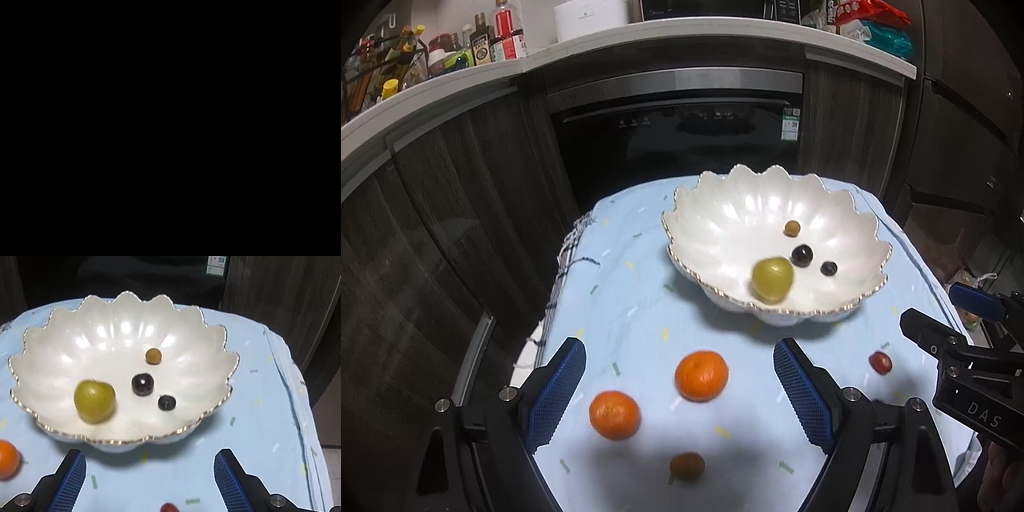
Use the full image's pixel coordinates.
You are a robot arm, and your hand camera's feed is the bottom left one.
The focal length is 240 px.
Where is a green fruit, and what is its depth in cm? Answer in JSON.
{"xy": [94, 401], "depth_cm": 25.4}
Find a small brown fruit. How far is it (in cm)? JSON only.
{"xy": [153, 356], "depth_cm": 33.4}
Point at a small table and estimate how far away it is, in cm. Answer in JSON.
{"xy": [281, 430], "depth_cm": 27.1}
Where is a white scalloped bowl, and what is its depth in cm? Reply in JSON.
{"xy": [68, 345], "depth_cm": 34.7}
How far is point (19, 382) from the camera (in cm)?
24.6
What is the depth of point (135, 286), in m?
0.58
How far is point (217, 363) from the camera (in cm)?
29.6
